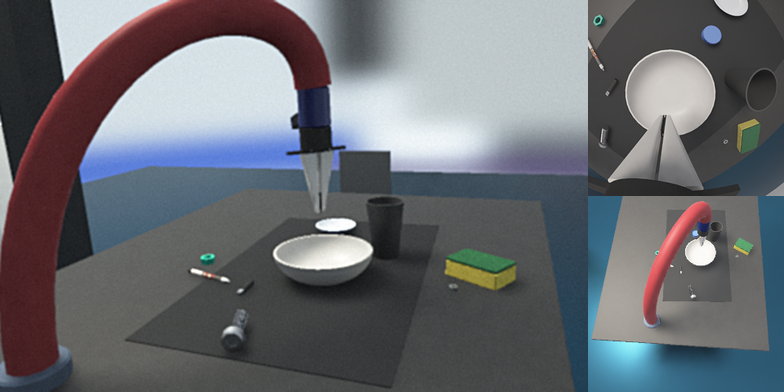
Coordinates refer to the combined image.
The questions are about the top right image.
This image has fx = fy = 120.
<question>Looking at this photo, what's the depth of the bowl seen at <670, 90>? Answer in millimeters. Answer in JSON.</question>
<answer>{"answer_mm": 268}</answer>
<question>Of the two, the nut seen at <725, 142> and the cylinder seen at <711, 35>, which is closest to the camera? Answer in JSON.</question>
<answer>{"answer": "cylinder"}</answer>
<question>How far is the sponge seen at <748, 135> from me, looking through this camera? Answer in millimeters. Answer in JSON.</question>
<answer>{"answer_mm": 302}</answer>
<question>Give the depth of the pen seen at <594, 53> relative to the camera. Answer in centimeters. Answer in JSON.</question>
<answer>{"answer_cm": 21.5}</answer>
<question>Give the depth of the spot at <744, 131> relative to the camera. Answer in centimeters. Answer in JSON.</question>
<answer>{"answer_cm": 29.4}</answer>
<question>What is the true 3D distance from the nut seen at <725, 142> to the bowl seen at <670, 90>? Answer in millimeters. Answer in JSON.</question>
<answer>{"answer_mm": 230}</answer>
